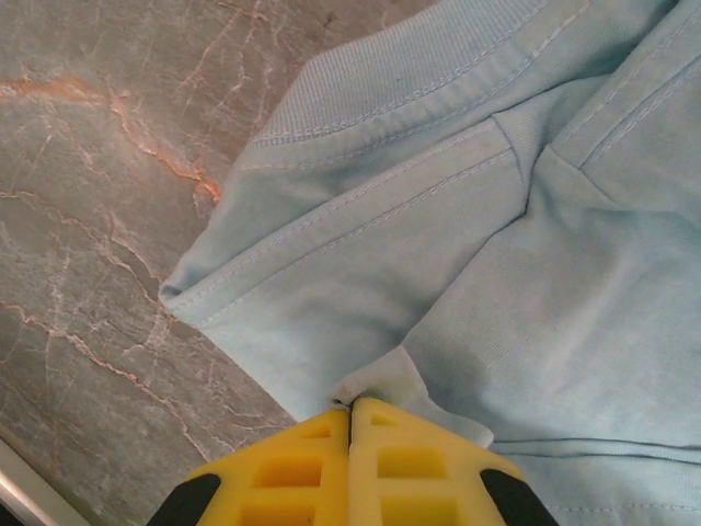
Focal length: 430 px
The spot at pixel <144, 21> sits 11.9 cm from the camera.
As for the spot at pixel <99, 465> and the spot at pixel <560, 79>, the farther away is the spot at pixel <99, 465>.
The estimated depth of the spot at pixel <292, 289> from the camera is 11.9 cm.
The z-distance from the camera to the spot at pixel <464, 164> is 11.0 cm.
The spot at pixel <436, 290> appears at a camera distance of 12.1 cm.
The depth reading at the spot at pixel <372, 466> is 6.2 cm.
